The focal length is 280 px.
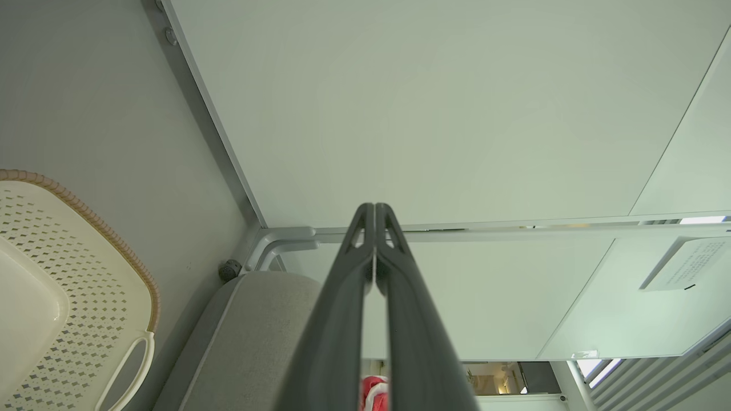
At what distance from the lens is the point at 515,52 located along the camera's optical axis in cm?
56.3

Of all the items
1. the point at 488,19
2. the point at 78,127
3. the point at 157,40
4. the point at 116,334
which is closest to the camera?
the point at 116,334

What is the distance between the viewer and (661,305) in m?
1.074

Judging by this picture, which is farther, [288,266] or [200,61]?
[288,266]

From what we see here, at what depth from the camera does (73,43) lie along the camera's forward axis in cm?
42.1

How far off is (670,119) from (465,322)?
99.9 centimetres

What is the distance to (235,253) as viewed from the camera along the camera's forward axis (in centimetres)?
86.7

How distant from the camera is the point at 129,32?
52.3cm

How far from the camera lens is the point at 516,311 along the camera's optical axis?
1.154 metres

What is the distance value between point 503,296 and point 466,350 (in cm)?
47.6

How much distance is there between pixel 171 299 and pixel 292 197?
393 millimetres

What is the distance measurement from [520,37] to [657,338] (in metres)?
1.609

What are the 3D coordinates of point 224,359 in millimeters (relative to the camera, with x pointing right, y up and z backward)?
(-283, -324, -543)

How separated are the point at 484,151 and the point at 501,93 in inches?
5.95

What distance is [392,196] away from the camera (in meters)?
0.826

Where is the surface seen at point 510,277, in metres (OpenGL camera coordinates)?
(0.534, -0.297, -1.019)

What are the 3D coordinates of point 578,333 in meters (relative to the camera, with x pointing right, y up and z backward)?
(0.968, -0.623, -1.231)

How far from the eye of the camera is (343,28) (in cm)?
55.6

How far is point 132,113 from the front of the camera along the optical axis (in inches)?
20.96

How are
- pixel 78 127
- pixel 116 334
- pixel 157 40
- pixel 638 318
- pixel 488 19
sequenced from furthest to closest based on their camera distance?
1. pixel 638 318
2. pixel 157 40
3. pixel 488 19
4. pixel 78 127
5. pixel 116 334

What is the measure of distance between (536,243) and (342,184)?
26.02 inches

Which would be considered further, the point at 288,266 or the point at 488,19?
the point at 288,266

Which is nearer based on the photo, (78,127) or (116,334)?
(116,334)
